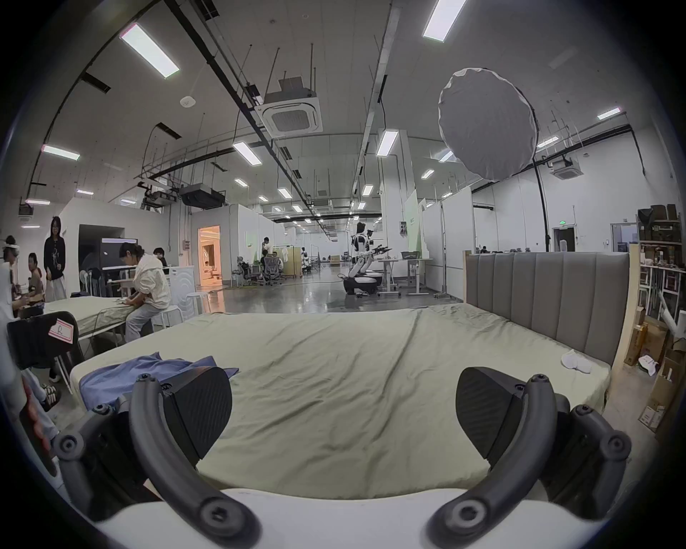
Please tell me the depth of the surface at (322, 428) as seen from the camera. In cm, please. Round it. Estimated at 35 centimetres.
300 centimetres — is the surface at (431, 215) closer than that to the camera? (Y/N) N.
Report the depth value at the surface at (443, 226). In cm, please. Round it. Around 340 centimetres.
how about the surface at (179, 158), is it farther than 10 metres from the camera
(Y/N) N.
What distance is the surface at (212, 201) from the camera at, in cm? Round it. It's about 623 centimetres away.
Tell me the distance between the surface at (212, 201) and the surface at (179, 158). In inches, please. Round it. About 95 inches, straight-line.
